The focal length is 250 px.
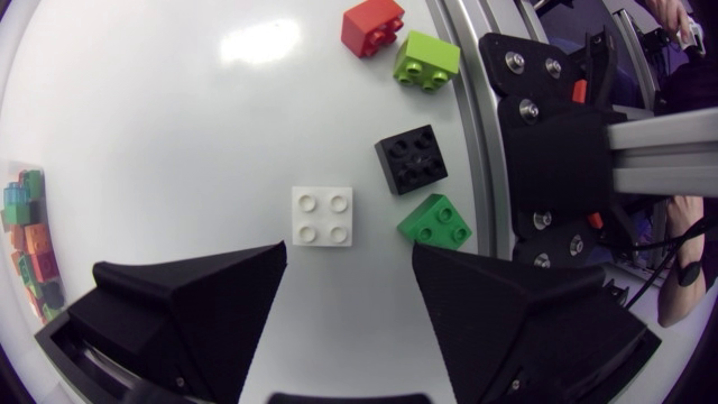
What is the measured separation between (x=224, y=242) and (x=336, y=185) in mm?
80

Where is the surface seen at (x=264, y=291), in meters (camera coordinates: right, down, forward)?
(-0.032, 0.041, 0.086)

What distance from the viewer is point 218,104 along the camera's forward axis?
143 mm

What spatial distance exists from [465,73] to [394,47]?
0.050 metres

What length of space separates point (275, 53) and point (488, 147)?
0.478ft

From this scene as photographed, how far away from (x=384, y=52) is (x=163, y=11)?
0.192 meters

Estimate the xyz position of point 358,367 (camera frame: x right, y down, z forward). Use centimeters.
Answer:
(0.7, 13.8, 15.4)

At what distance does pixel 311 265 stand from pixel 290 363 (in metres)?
0.084

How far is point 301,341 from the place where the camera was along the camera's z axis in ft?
0.494

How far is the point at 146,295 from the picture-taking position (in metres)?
0.037

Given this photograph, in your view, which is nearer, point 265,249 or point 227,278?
point 227,278

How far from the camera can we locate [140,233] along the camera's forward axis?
13.9 cm

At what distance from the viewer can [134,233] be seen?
139mm

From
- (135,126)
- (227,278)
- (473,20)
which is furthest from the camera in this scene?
(135,126)

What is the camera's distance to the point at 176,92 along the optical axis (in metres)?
0.140

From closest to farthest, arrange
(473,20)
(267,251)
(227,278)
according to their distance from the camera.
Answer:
(227,278) → (267,251) → (473,20)

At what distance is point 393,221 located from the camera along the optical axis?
15.4 cm

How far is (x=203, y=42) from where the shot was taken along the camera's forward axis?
141 millimetres

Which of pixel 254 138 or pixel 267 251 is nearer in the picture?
pixel 267 251

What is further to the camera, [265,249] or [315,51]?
[315,51]

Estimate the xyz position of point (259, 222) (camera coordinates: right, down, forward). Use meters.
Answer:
(-0.054, 0.024, 0.147)

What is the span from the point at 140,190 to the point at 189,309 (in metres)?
0.150

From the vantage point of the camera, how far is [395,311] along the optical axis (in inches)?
6.12
